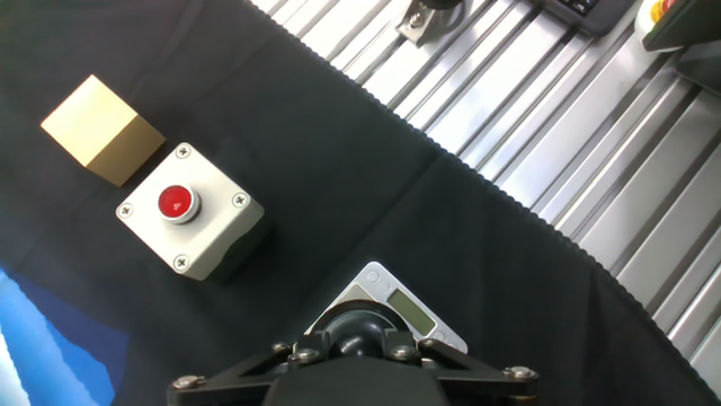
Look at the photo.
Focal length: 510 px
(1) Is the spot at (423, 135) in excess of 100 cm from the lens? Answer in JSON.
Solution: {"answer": false}
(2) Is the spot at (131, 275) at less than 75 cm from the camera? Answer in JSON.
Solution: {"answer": true}
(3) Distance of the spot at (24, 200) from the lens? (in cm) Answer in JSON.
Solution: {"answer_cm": 46.3}
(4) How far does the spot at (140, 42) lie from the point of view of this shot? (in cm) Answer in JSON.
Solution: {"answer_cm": 50.3}
